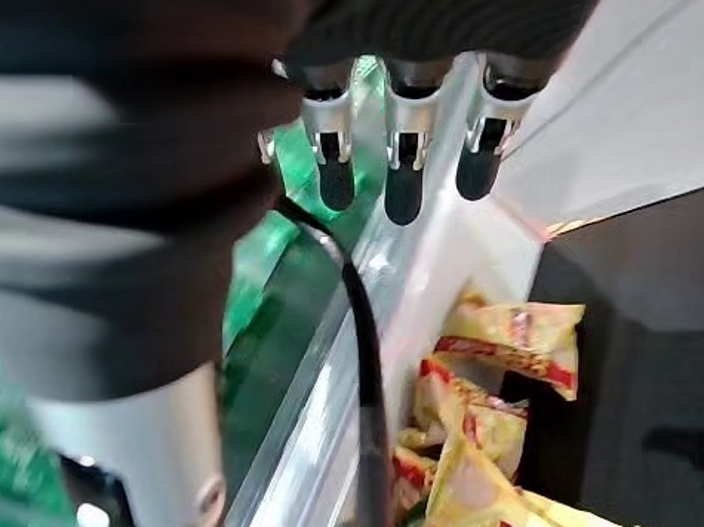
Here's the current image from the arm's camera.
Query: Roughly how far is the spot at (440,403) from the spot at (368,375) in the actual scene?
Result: Around 36.9 cm
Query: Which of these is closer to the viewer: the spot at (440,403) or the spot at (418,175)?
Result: The spot at (418,175)
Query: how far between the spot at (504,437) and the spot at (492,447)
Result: Around 2.2 cm
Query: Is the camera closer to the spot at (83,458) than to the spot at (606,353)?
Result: Yes
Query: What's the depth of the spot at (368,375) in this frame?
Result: Around 10.4 cm
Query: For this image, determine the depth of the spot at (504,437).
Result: Around 48.3 cm
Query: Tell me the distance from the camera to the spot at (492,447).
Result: Around 46.9 cm
